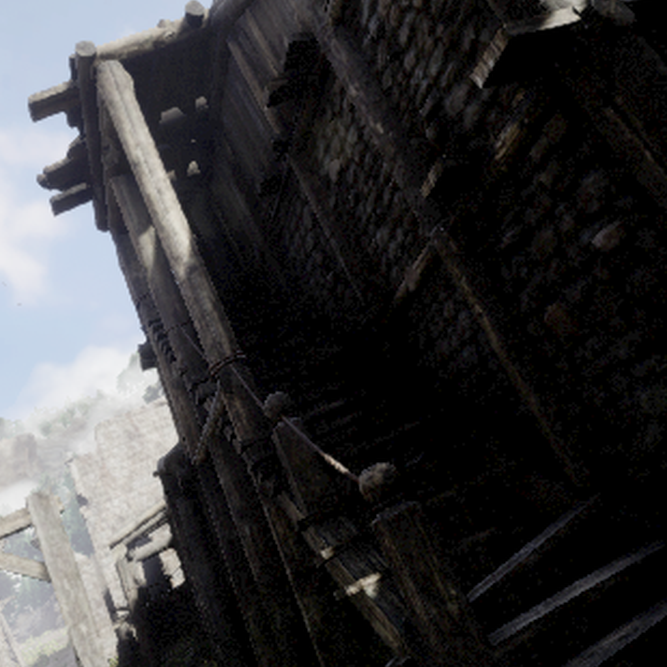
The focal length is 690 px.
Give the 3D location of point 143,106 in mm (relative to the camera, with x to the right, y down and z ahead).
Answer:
(-3429, -4151, 11937)

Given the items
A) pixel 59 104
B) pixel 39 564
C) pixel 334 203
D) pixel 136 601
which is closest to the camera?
pixel 39 564

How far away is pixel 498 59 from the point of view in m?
4.36

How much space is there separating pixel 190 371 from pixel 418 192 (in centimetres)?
529

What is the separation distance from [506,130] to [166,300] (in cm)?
701

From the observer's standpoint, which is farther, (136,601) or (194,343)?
(136,601)

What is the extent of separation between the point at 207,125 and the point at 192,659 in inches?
751

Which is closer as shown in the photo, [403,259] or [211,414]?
[403,259]

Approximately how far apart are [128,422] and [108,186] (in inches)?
1117

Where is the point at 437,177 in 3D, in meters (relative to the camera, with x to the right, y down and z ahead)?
(0.90, -1.39, 5.83)

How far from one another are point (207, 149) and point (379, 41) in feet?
22.7

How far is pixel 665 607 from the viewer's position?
481 centimetres

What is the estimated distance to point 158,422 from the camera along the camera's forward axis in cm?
3887

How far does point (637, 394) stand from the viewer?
17.6 ft

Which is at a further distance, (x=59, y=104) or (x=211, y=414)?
(x=59, y=104)

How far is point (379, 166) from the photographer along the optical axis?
773 centimetres

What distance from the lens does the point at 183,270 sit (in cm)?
878

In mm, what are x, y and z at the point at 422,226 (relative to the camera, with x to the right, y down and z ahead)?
(904, -1137, 6949)

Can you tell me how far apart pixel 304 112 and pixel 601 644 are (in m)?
6.76

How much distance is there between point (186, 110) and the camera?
40.7ft

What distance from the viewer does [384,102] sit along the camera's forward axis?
279 inches

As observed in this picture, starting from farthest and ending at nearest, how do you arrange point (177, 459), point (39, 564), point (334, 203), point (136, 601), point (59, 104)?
point (136, 601) → point (177, 459) → point (59, 104) → point (334, 203) → point (39, 564)

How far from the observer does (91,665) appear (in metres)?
7.34
